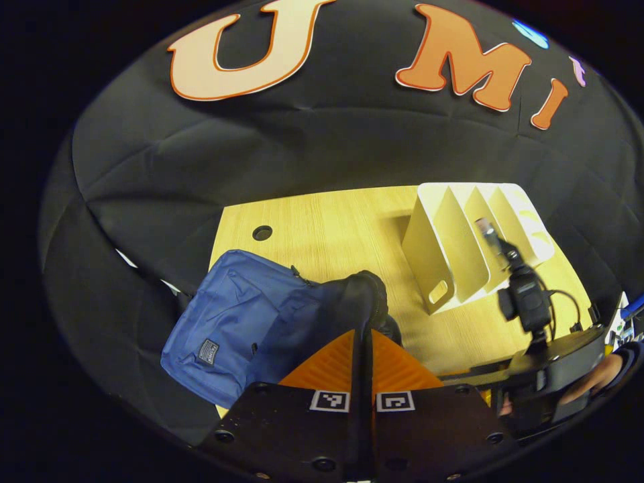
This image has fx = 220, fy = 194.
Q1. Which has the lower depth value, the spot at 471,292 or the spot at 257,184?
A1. The spot at 471,292.

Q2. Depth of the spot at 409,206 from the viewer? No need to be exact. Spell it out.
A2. Twenty-four inches.

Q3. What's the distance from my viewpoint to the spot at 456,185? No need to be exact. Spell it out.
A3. Fifteen inches.

